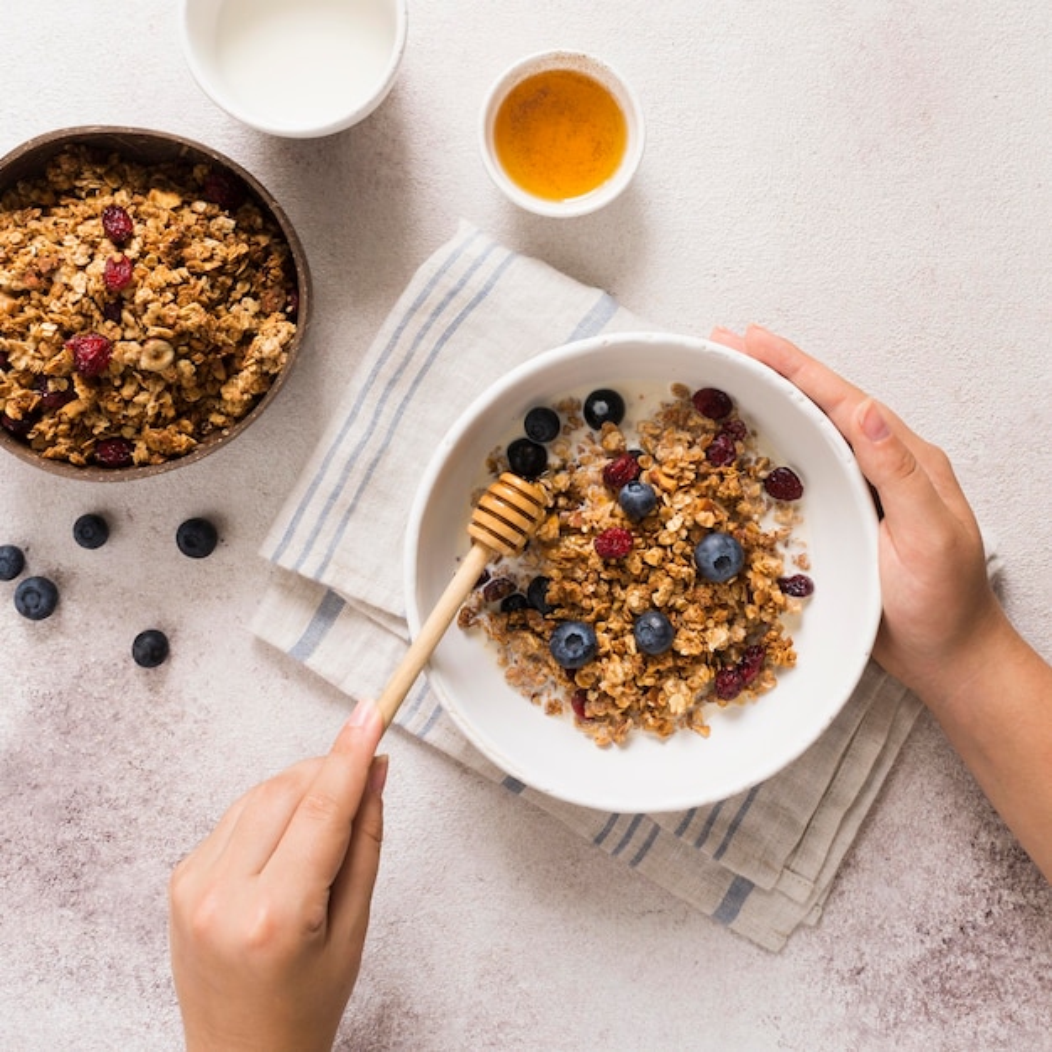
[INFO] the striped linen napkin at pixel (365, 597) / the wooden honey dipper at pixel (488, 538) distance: 3.1 in
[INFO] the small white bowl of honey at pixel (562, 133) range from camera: 23.7 in
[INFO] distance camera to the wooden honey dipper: 21.6 in
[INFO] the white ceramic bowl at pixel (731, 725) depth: 22.7 in
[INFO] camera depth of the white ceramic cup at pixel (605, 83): 23.5 in
